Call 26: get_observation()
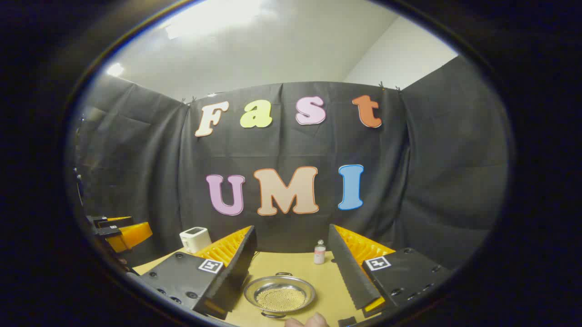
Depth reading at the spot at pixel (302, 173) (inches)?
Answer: 31.9 inches
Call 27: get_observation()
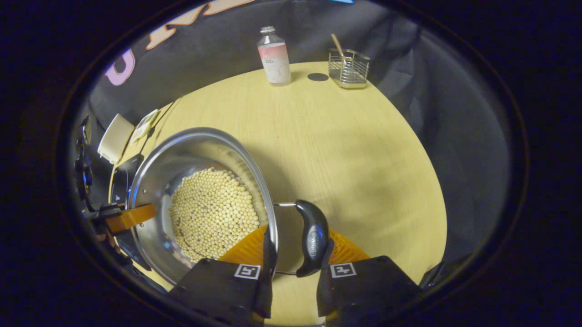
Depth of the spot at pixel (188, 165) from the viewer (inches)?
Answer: 7.9 inches
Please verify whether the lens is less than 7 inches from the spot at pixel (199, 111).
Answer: Nope
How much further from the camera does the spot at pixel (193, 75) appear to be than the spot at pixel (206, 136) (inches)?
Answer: 6.0 inches
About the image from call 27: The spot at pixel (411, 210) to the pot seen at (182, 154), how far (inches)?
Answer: 14.4 inches
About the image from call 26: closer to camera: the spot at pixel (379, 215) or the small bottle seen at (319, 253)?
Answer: The small bottle seen at (319, 253)
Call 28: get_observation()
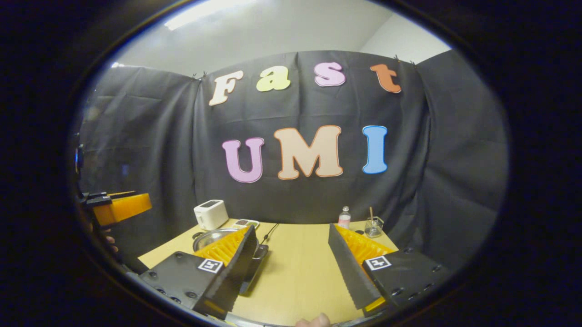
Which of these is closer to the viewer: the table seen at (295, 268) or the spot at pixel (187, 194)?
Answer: The table seen at (295, 268)
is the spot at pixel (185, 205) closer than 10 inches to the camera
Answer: Nope
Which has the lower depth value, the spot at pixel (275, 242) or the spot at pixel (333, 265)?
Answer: The spot at pixel (333, 265)
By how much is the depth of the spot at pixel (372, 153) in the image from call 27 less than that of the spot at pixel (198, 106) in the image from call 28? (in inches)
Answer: 25.7 inches
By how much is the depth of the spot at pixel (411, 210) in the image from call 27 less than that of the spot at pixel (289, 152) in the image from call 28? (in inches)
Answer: 24.5 inches
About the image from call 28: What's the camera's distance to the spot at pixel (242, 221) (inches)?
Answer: 32.0 inches
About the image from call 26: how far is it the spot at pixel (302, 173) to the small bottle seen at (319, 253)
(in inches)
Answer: 20.1 inches
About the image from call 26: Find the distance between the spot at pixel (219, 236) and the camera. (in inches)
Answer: 31.5 inches
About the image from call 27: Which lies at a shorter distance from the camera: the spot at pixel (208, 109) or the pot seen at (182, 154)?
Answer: The pot seen at (182, 154)
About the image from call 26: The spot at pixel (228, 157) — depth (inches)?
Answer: 33.5 inches
